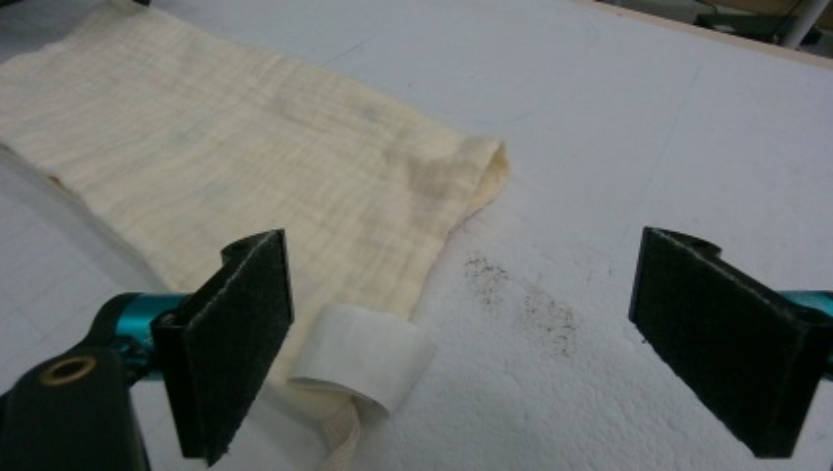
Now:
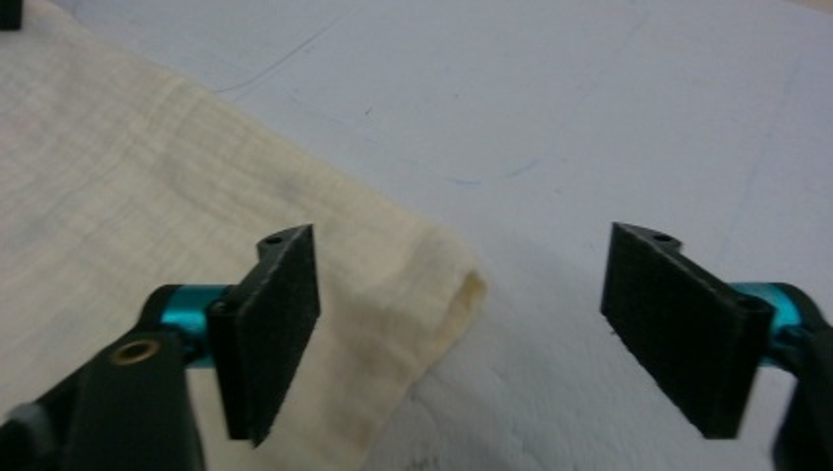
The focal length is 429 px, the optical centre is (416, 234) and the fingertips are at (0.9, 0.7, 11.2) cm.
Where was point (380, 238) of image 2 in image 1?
[438, 137]
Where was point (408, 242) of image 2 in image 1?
[456, 142]
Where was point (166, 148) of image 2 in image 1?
[274, 94]
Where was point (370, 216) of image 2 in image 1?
[431, 123]
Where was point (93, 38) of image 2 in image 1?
[203, 31]
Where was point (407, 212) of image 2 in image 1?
[452, 129]
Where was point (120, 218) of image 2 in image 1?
[246, 132]
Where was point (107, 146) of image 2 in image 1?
[228, 93]
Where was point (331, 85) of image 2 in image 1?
[381, 69]
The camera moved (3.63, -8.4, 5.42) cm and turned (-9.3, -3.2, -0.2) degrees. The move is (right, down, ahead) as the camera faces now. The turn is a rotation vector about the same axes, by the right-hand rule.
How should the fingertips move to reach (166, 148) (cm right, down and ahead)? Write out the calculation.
Same point in image 1: (274, 94)
Lens distortion: small
Corrected for the turn = (274, 94) rotated by (9.3, 3.2, 0.2) degrees = (292, 15)
Shift in y = 15 - 148 = -133 px
Pixels from centre = 15 - 234 = -219 px
Depth = (focal length · move down - pixels from centre · move ahead) / shift = (429 · (-8.4) - (-219) · 5.42) / (-133) = (-3603.6 - (-1186.98)) / (-133) = -2416.62 / (-133) = 18.2 cm
Right of the camera ≈ -10.8 cm
Down from the camera ≈ -3.7 cm
Offset = (right, down, depth) - fingertips = (-10.8, -3.7, 18.2) - (0.9, 0.7, 11.2) = (-11.7, -4.4, 7.0) cm
Is that point where the fingertips would close? no
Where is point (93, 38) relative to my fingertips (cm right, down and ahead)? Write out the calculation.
Same point in image 1: (203, 31)
Lens distortion: small
Corrected for the turn = (203, 31) rotated by (9.3, 3.2, 0.2) degrees = (214, -56)
Shift in x = 214 - 93 = 121 px
Pixels from centre = 214 - 416 = -202 px
Depth = (focal length · move right - pixels from centre · move ahead) / shift = (429 · 3.63 - (-202) · 5.42) / 121 = (1557.27 - (-1094.84)) / 121 = 2652.11 / 121 = 21.9 cm
Right of the camera ≈ -16.7 cm
Down from the camera ≈ -10.2 cm
Offset = (right, down, depth) - fingertips = (-16.7, -10.2, 21.9) - (0.9, 0.7, 11.2) = (-17.6, -10.9, 10.7) cm
Is that point where the fingertips would close? no
